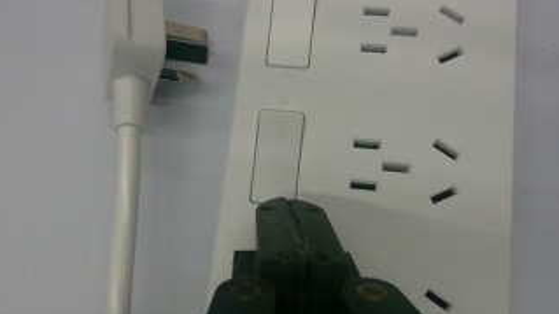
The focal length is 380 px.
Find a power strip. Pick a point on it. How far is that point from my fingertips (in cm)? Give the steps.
Where the fingertips would meet: at (283, 230), depth ≈ 11.2 cm
Power strip: at (370, 134), depth ≈ 11.4 cm
Forward = object depth - fingertip depth = 11.4 - 11.2 = 0.2 cm
Right of the fingertips ≈ 2.6 cm
Down from the fingertips ≈ -2.9 cm
Total distance = √(forward² + right² + down²) = √(0.2² + 2.6² + (-2.9)²) = 3.9 cm
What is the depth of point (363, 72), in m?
0.118
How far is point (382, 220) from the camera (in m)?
0.110
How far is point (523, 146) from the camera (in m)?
0.133
